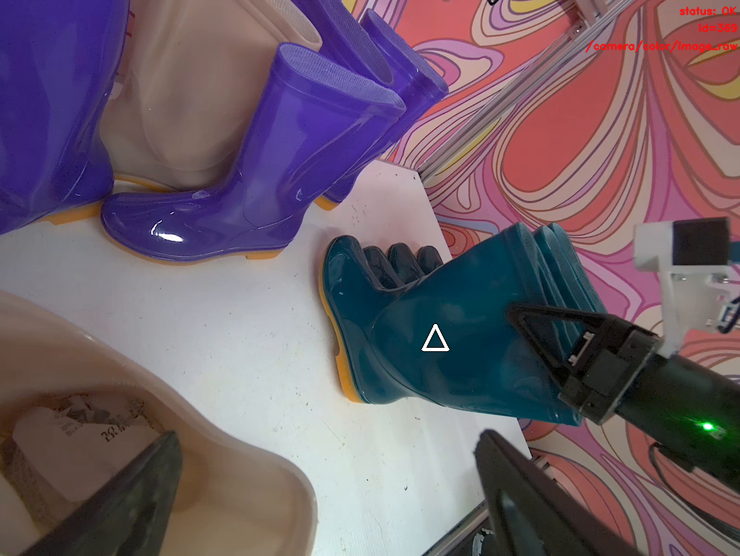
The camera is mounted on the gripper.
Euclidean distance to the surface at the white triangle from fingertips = 29.6 cm.
